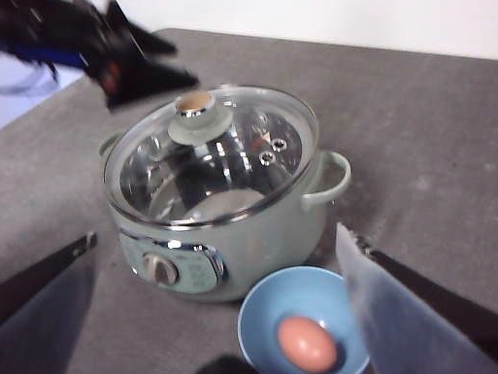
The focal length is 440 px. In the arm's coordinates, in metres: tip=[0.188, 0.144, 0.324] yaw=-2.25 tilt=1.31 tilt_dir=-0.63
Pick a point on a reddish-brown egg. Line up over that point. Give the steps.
Reddish-brown egg: at (308, 344)
Going straight down, the gripper lands: below the picture
Gap right in the picture ≈ 0.040 m
Gap up in the picture ≈ 0.124 m
Picture right, in the arm's axes = (cos(yaw), sin(yaw)) = (cos(-2.25), sin(-2.25)) = (-0.628, -0.778)
Picture up, in the arm's axes = (-sin(yaw), cos(yaw)) = (0.778, -0.628)
Move = gap right × picture right + gap up × picture up = 0.040 × (-0.628, -0.778) + 0.124 × (0.778, -0.628) = (0.071, -0.109) m
Target = tip + move = (0.188, 0.144) + (0.071, -0.109) = (0.259, 0.035) m
Length of the move = √(0.071² + (-0.109)²) = 0.130 m
Lined up before the move (within 0.02 m)? 0.130 ≥ 0.02, so no
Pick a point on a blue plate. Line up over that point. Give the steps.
Blue plate: at (258, 316)
Going straight down, the gripper lands: below the picture
Gap right in the picture ≈ -0.003 m
Gap up in the picture ≈ 0.156 m
Picture right, in the arm's axes = (cos(yaw), sin(yaw)) = (cos(-2.25), sin(-2.25)) = (-0.628, -0.778)
Picture up, in the arm's axes = (-sin(yaw), cos(yaw)) = (0.778, -0.628)
Move = gap right × picture right + gap up × picture up = -0.003 × (-0.628, -0.778) + 0.156 × (0.778, -0.628) = (0.123, -0.096) m
Target = tip + move = (0.188, 0.144) + (0.123, -0.096) = (0.311, 0.048) m
Length of the move = √(0.123² + (-0.096)²) = 0.156 m
Lined up before the move (within 0.02 m)? 0.156 ≥ 0.02, so no
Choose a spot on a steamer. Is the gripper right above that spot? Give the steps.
Steamer: at (262, 240)
Going straight down, the gripper lands: below the picture
Gap right in the picture ≈ 0.009 m
Gap up in the picture ≈ 0.192 m
Picture right, in the arm's axes = (cos(yaw), sin(yaw)) = (cos(-2.25), sin(-2.25)) = (-0.628, -0.778)
Picture up, in the arm's axes = (-sin(yaw), cos(yaw)) = (0.778, -0.628)
Move = gap right × picture right + gap up × picture up = 0.009 × (-0.628, -0.778) + 0.192 × (0.778, -0.628) = (0.144, -0.128) m
Target = tip + move = (0.188, 0.144) + (0.144, -0.128) = (0.332, 0.016) m
Length of the move = √(0.144² + (-0.128)²) = 0.193 m
Lined up (within 0.02 m)? 0.193 ≥ 0.02, so no
